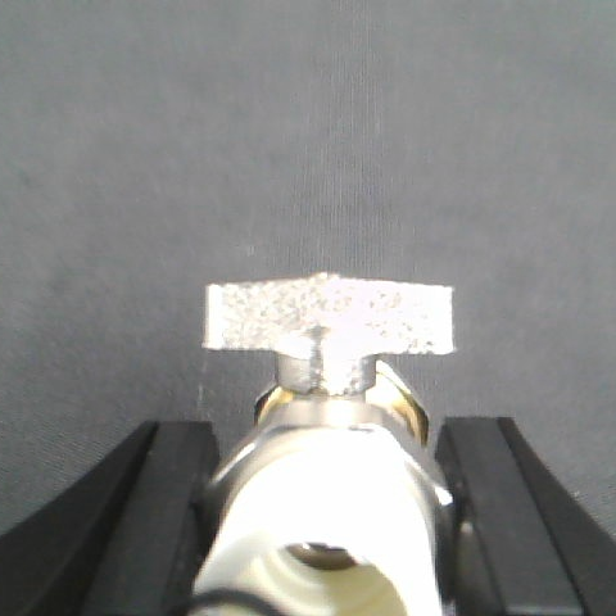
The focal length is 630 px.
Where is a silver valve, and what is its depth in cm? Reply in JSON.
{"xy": [326, 324], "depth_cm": 11.5}
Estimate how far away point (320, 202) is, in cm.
37.8
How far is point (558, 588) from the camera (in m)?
0.07
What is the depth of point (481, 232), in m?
0.38
